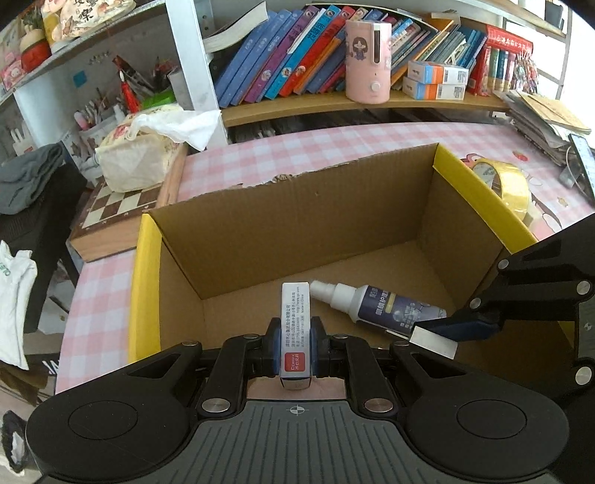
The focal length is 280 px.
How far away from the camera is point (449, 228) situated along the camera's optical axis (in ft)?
0.701

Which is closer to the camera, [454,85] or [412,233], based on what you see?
[412,233]

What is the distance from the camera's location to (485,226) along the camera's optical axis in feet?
0.552

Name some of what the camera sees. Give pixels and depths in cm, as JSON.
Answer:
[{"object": "tissue pack", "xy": [141, 156], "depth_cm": 27.1}, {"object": "open cardboard box", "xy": [298, 209], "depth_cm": 20.7}, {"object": "small white carton", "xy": [295, 328], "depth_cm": 13.2}, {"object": "chessboard box", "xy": [119, 212], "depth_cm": 29.3}, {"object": "spray bottle", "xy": [376, 303], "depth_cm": 20.6}]

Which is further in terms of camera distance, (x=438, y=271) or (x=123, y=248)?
(x=123, y=248)

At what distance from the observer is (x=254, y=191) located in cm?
18.6

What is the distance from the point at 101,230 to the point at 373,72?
0.491m

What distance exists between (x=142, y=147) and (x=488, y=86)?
83.6 cm

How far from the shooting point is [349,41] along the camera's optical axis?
37.1 cm

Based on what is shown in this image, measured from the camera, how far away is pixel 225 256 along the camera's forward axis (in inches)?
8.72

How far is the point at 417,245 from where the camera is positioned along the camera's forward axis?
0.278 meters

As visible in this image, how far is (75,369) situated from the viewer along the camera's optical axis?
21.3 centimetres

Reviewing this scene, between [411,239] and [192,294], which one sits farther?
[411,239]

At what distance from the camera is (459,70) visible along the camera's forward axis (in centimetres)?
42.1

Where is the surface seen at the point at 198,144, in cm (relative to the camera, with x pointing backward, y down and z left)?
(-26.8, -12.1, 10.8)

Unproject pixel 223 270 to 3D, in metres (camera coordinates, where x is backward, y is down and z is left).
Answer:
(-0.234, 0.011, 0.065)

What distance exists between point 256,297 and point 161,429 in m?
0.210

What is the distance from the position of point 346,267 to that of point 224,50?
468 millimetres
